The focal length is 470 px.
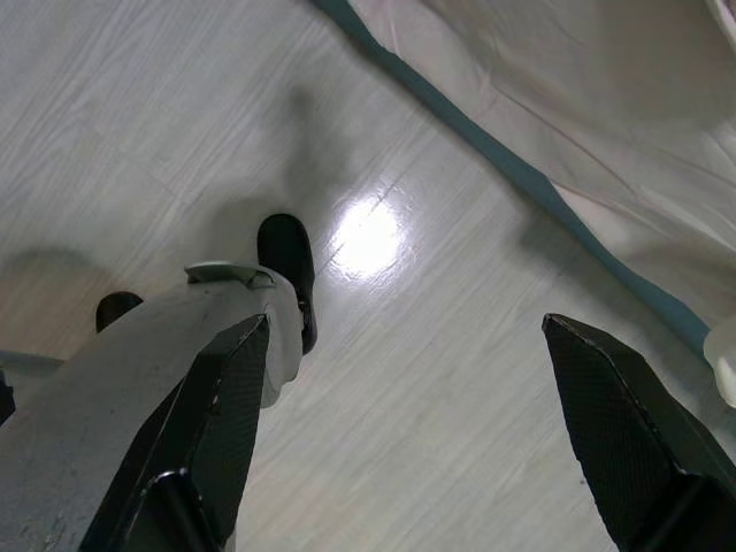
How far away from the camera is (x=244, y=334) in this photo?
0.098m

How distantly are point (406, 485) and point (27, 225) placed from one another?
2.075ft

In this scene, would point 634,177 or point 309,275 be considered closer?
point 634,177

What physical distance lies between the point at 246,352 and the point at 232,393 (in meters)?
0.012

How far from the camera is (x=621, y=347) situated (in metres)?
0.088

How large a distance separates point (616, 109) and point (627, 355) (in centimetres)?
23.7

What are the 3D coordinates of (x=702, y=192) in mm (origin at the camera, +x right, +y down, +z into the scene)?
(199, -47, 277)

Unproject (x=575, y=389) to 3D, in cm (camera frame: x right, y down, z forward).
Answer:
(4.3, 2.5, 9.7)

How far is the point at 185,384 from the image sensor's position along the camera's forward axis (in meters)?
0.080

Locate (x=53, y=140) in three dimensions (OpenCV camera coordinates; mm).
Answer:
(-399, -164, 587)

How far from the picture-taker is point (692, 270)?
0.368 metres

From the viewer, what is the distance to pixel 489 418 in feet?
2.217

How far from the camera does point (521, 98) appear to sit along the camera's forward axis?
1.112 feet

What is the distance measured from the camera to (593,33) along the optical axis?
235 mm

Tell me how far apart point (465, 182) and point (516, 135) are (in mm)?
229

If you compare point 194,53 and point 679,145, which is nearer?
point 679,145

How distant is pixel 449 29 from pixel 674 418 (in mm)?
332

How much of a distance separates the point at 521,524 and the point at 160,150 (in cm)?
74.8

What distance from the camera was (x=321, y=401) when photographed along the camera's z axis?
0.664 meters

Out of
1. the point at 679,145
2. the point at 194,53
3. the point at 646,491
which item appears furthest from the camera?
the point at 194,53

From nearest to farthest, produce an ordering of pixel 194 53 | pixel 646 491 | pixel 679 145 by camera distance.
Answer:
pixel 646 491, pixel 679 145, pixel 194 53

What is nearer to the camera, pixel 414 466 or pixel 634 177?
pixel 634 177

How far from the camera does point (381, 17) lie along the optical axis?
0.378 meters
